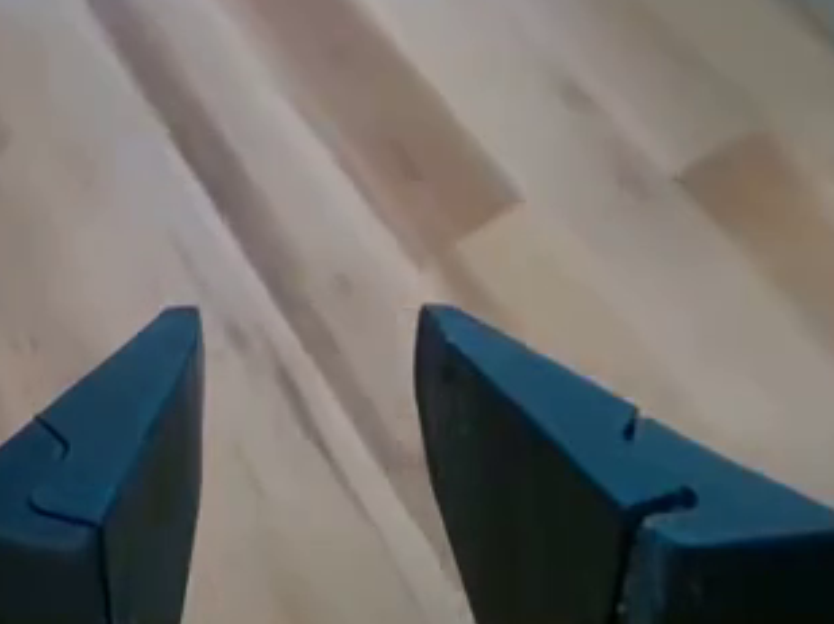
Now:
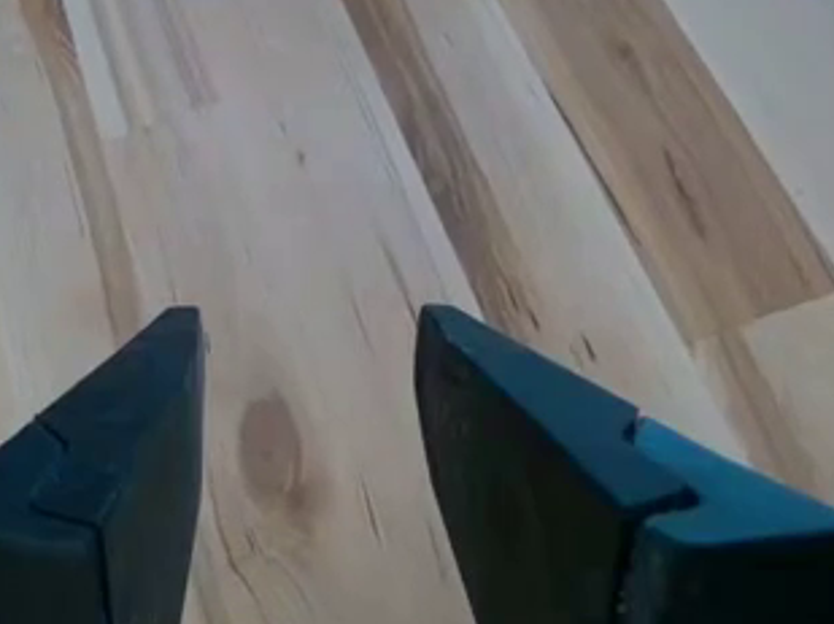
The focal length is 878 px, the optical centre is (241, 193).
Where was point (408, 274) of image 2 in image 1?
[195, 257]
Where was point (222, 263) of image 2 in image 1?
[38, 274]
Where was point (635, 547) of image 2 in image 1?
on the gripper
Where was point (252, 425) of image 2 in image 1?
hidden
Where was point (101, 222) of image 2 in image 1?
out of view
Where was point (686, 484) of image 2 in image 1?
on the gripper
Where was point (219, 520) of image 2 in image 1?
hidden
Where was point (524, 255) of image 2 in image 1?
[284, 221]
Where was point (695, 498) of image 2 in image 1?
on the gripper
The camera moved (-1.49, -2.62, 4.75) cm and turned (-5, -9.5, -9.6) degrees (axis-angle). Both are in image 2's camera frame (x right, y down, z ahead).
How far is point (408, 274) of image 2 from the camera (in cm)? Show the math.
Match in image 1: (195, 257)
Lens distortion: small
Without the rotation = (195, 257) rotated by (5, 9.5, 9.6) degrees = (337, 184)
Shift in y = 184 − 274 = -90 px
Pixels from centre = 184 − 193 = -9 px
Depth = (focal length × move down − pixels from centre × move ahead) / shift = (878 × (-2.62) − (-9) × 4.75) / (-90) = (-2300.36 − (-42.75)) / (-90) = -2257.61 / (-90) = 25.1 cm
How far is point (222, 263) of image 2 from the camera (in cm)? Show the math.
Match in image 1: (38, 274)
Lens distortion: small
Without the rotation = (38, 274) rotated by (5, 9.5, 9.6) degrees = (183, 174)
Shift in y = 174 − 263 = -89 px
Pixels from centre = 174 − 193 = -19 px
Depth = (focal length × move down − pixels from centre × move ahead) / shift = (878 × (-2.62) − (-19) × 4.75) / (-89) = (-2300.36 − (-90.25)) / (-89) = -2210.11 / (-89) = 24.8 cm
